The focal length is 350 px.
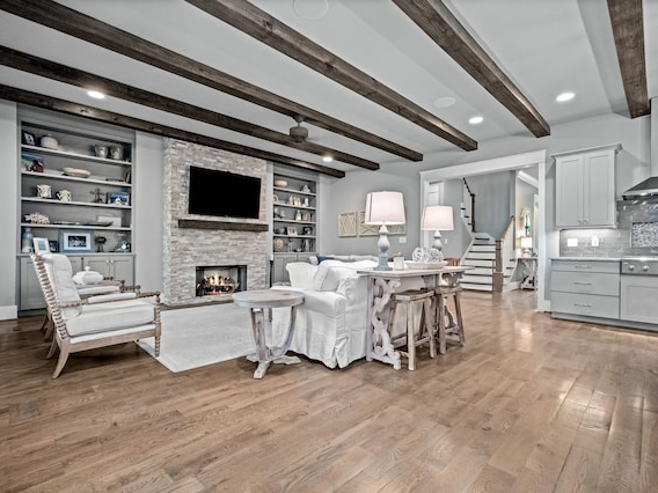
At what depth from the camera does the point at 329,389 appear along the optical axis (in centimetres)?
242

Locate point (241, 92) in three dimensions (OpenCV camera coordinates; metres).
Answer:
(-1.00, -1.77, 3.96)

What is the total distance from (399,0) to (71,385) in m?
3.53

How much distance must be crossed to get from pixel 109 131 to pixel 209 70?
281 cm

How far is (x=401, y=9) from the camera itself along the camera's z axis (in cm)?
256

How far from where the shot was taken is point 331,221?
8.81 metres

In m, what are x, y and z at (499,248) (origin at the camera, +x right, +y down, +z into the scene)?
(4.01, 0.04, 8.16)

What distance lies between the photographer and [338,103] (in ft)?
15.0

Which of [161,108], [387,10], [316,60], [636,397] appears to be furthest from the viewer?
[161,108]

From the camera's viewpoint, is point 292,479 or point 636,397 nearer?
point 292,479

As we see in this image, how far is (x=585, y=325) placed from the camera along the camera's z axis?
14.6 feet

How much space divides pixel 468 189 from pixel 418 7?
8380mm

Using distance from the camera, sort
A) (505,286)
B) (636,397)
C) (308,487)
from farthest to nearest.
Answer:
(505,286), (636,397), (308,487)

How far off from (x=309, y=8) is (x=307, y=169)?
541cm

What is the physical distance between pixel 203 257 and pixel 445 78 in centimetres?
470

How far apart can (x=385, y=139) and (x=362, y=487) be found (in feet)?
18.2

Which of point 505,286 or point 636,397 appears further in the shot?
point 505,286

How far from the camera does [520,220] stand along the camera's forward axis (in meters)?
9.75

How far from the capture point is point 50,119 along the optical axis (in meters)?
4.88

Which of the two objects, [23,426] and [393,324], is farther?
[393,324]

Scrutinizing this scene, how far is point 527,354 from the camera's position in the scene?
3222 millimetres

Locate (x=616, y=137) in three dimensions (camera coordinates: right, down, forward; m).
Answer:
(3.92, -1.49, 4.75)

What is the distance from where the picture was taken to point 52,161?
518 centimetres
